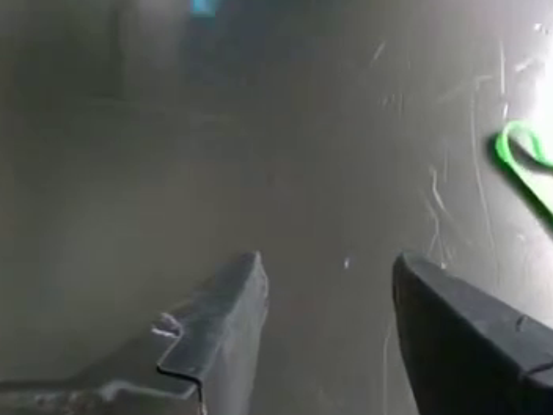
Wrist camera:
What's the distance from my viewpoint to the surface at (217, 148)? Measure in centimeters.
23.8
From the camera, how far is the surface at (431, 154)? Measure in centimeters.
27.6
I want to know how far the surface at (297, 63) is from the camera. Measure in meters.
0.270
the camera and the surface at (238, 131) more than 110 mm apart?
Yes
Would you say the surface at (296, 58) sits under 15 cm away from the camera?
No
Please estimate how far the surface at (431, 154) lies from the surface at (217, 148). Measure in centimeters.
11.9
